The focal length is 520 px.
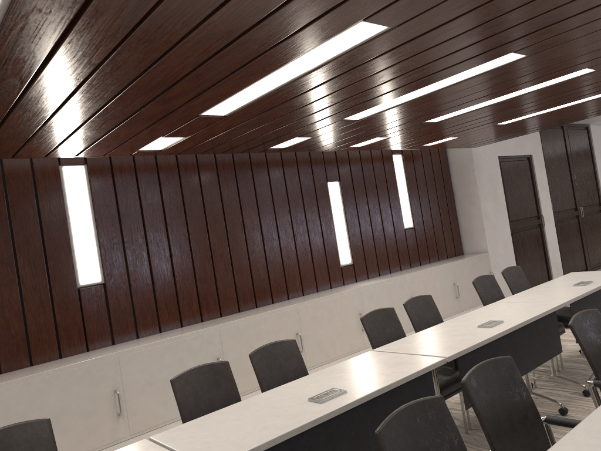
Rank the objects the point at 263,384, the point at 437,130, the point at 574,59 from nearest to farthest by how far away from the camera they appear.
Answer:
the point at 263,384, the point at 574,59, the point at 437,130

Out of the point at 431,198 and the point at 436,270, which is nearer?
the point at 436,270

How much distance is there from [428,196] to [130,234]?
456cm

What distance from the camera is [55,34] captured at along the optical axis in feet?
6.35

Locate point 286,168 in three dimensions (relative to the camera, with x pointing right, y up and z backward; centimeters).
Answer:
(-16, 67, -603)

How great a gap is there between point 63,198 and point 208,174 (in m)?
1.45

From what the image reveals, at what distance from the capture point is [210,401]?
116 inches

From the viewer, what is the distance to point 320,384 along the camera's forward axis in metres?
2.77

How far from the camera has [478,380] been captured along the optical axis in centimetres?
212

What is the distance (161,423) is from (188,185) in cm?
222

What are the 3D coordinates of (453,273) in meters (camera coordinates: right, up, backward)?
(2.10, -0.66, -7.15)

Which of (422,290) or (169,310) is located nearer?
(169,310)

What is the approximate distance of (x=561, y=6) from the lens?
97.6 inches

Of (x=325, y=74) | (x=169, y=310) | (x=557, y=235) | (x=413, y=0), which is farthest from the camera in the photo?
(x=557, y=235)

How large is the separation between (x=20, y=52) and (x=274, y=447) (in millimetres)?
1881

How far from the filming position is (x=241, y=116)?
3.61m

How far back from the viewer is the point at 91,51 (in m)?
2.13

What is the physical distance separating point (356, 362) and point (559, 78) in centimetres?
275

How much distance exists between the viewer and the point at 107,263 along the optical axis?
4608 millimetres

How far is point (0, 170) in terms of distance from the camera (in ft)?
13.6

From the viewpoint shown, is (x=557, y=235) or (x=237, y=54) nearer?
(x=237, y=54)

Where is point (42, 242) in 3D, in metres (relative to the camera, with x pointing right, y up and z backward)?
(-2.16, -0.14, -4.36)

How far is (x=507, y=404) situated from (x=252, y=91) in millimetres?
2127
